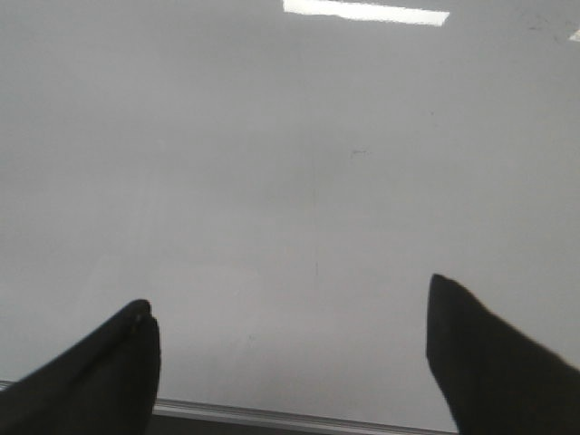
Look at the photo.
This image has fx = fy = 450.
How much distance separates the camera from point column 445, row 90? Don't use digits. Twenty-nine centimetres.
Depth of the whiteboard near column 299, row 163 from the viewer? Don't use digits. Thirty-one centimetres.
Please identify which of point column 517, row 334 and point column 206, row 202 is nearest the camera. Point column 517, row 334.
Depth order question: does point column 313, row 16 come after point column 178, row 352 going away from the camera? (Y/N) N.
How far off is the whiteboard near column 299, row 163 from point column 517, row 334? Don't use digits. Twenty-three centimetres.
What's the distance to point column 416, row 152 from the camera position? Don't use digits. Thirty centimetres.
